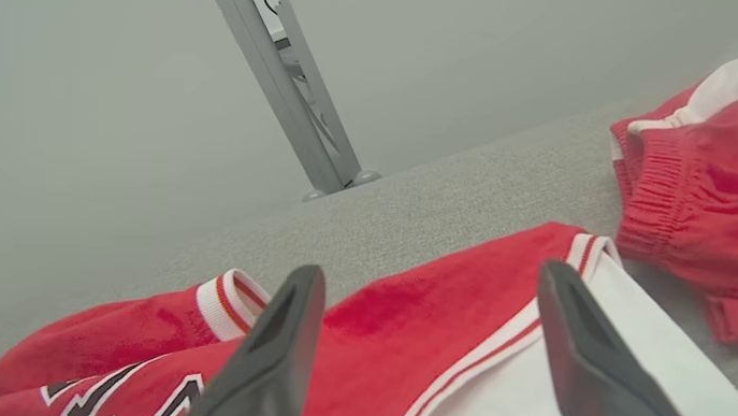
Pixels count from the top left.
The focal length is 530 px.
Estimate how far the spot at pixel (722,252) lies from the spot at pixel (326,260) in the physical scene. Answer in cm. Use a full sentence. The vector from the spot at pixel (326,260) to the spot at pixel (722,252) has a length of 21.1 centimetres.
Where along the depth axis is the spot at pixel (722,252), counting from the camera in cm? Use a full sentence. The distance from the camera to the spot at pixel (722,252) is 16.0 centimetres.
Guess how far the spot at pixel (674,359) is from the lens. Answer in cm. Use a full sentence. The spot at pixel (674,359) sits 13.8 centimetres from the camera.
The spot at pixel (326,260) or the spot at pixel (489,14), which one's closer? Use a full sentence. In the depth comparison of the spot at pixel (489,14) and the spot at pixel (326,260), the closer one is the spot at pixel (326,260).
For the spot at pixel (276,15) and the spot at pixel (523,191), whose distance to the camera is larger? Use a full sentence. In terms of distance to the camera, between the spot at pixel (276,15) and the spot at pixel (523,191) the larger belongs to the spot at pixel (276,15).
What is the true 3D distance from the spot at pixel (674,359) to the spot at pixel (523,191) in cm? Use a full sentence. The distance from the spot at pixel (674,359) to the spot at pixel (523,191) is 17.4 centimetres.
